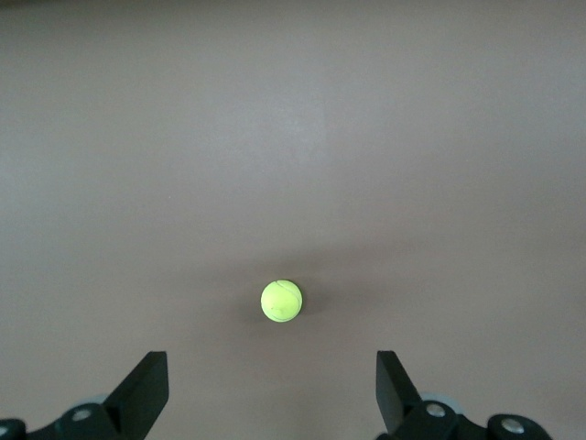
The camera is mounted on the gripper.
Looking down the gripper's axis, the fingertips are behind the yellow-green tennis ball by 0.377 metres.
